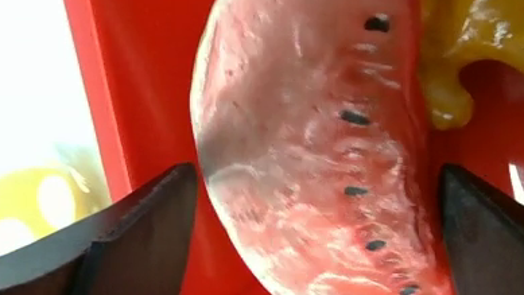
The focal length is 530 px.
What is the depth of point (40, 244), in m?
0.09
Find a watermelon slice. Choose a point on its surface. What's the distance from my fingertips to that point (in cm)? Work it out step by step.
Where the fingertips would meet: pixel (315, 175), depth ≈ 14.9 cm
Watermelon slice: pixel (310, 101), depth ≈ 11.5 cm
Ahead = object depth - fingertip depth = 11.5 - 14.9 = -3.4 cm
Right of the fingertips ≈ -0.1 cm
Down from the fingertips ≈ -2.0 cm
Total distance = √(ahead² + right² + down²) = √((-3.4)² + (-0.1)² + (-2.0)²) = 3.9 cm
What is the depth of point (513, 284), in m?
0.09
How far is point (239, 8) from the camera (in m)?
0.11
